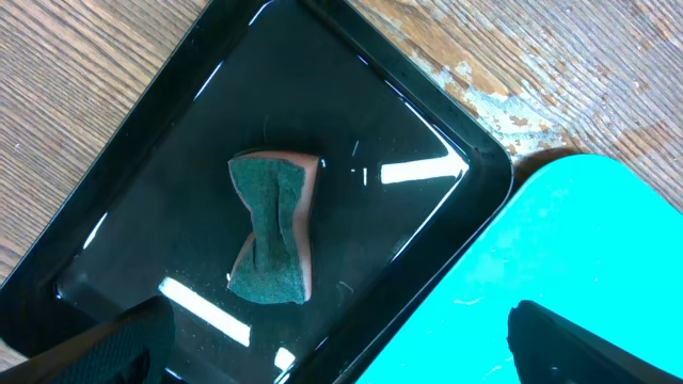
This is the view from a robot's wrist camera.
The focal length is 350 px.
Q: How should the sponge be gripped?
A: Close the gripper gently across its narrow middle, since it is soft and can squash.
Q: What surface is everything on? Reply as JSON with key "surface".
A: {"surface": "worn wood-grain tabletop"}
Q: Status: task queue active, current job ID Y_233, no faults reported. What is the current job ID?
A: The current job ID is Y_233.
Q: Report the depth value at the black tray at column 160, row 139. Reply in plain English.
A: Maybe 21.8 centimeters.
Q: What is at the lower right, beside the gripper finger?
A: A flat, bright turquoise object
